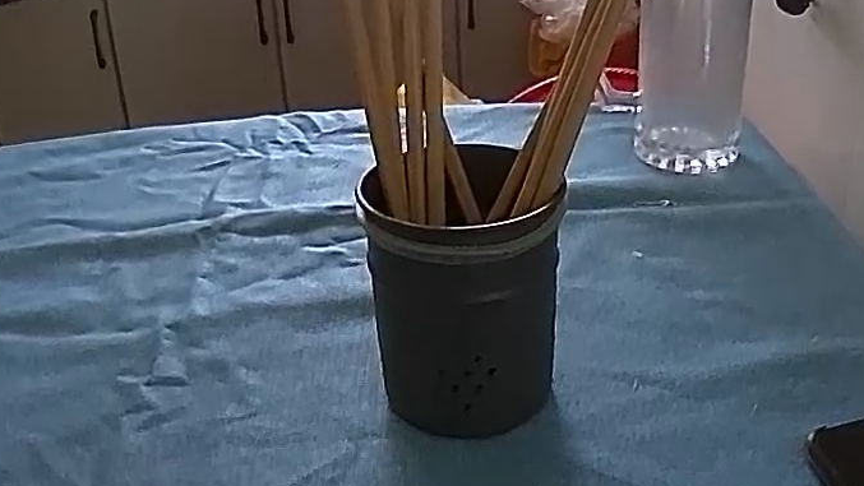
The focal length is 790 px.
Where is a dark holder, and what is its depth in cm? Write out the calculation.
Position in the image: (463, 300)
Endpoints: (374, 299), (555, 313)
Span in pixels = √((555 - 374)² + (313 - 299)²) = 182 px
Real span ≈ 7.2 cm
Distance = focal length × real span / span in pixels = 790 × 7.2 / 182 = 31.3 cm
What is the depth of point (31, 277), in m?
0.423
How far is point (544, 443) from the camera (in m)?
0.323
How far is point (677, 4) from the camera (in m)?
0.502
